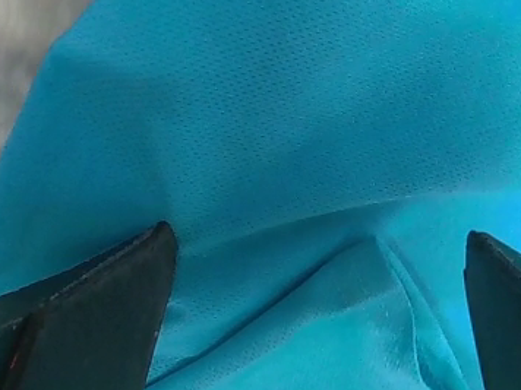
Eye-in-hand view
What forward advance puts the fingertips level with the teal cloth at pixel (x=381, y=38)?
3.4 cm
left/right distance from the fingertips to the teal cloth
1.6 cm right
